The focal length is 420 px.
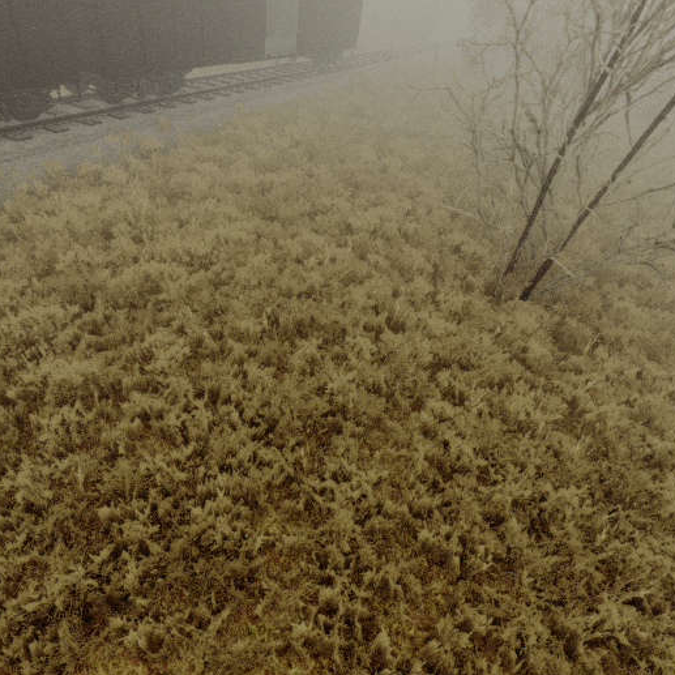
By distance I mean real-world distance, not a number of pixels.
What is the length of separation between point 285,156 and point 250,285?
6490 mm

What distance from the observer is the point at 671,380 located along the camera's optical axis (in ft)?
22.3

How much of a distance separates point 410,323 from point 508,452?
2.55 m

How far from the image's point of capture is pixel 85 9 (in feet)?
32.4

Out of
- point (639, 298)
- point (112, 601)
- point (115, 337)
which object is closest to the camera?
point (112, 601)

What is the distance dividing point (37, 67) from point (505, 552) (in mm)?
12650

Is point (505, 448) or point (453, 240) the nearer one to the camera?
point (505, 448)

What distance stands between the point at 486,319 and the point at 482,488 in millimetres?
3834

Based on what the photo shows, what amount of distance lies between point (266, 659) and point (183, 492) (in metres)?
1.75

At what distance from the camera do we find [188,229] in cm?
827

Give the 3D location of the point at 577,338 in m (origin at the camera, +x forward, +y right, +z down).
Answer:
(7.10, 4.01, 0.01)

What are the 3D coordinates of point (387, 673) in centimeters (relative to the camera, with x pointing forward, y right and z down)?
(346, 39, 268)

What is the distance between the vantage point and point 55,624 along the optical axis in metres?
3.23

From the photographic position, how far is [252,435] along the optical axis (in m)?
4.96

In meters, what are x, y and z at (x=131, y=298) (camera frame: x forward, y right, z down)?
(6.45, -3.24, -0.62)

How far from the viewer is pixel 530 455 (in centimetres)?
552

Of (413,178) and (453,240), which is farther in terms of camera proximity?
(413,178)

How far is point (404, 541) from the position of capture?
14.8ft

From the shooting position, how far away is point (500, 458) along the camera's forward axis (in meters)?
5.06

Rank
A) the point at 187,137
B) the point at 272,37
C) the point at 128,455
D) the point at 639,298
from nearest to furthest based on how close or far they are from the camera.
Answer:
the point at 128,455 → the point at 639,298 → the point at 187,137 → the point at 272,37

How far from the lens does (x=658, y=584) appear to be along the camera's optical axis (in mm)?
4284

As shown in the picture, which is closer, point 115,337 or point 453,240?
point 115,337

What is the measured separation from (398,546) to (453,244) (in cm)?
676
